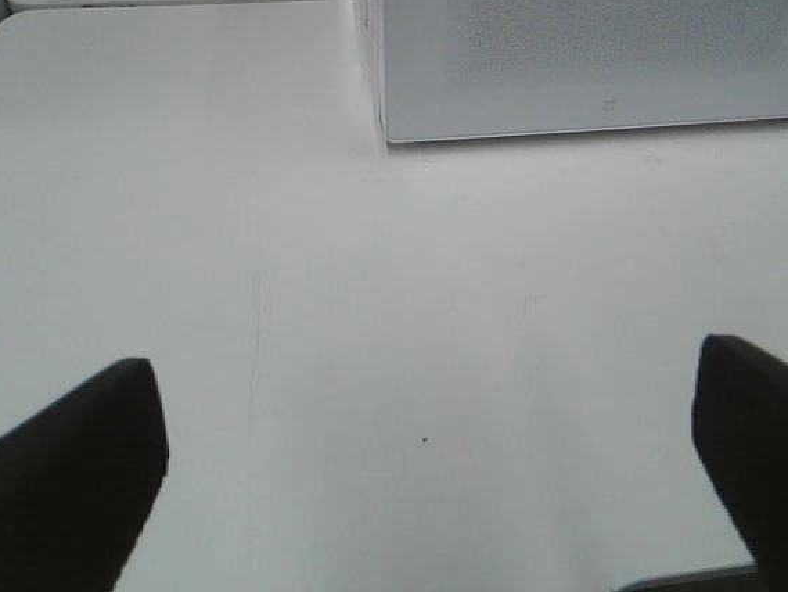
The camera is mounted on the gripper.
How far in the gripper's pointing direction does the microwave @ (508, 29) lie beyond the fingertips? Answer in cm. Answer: ~38.2cm
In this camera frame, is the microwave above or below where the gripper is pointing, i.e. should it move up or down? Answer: Up
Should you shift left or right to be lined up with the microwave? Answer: Right
